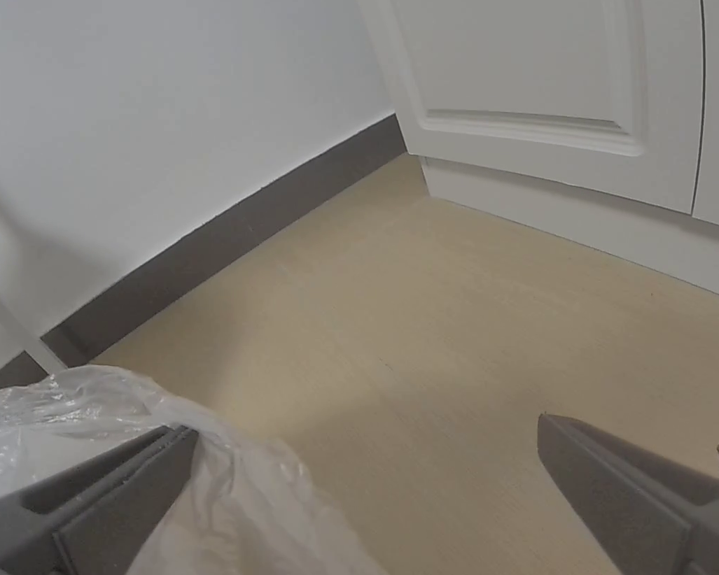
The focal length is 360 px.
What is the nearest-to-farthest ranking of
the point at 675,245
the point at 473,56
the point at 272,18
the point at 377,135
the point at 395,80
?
the point at 675,245, the point at 473,56, the point at 395,80, the point at 272,18, the point at 377,135

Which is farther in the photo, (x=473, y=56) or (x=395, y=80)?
(x=395, y=80)

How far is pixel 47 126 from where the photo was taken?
41.5 centimetres

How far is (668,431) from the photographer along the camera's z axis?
21.8 centimetres

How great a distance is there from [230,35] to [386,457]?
64.7 cm

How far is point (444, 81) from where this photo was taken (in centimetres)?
38.5

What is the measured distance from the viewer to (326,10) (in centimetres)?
56.5

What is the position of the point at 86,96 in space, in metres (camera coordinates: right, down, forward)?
(-0.425, -0.282, 0.430)

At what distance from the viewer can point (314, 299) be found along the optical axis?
498 mm

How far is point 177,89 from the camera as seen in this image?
1.643 feet

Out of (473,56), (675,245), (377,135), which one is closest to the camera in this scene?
(675,245)

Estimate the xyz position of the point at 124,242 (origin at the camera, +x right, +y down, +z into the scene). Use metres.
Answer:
(-0.401, -0.068, 0.552)

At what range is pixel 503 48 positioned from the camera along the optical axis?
293 mm

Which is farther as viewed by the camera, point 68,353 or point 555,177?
point 68,353

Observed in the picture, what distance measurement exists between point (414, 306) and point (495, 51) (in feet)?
0.955

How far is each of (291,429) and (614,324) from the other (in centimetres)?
32.9

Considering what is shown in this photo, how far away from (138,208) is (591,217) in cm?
66.0

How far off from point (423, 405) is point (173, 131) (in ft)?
1.806

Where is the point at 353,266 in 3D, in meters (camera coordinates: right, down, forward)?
(-0.008, -0.030, 0.525)

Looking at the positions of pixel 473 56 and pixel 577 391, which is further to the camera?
pixel 473 56

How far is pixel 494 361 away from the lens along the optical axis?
0.330m

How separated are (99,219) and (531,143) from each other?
0.639 meters

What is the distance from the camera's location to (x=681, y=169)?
22.6 cm
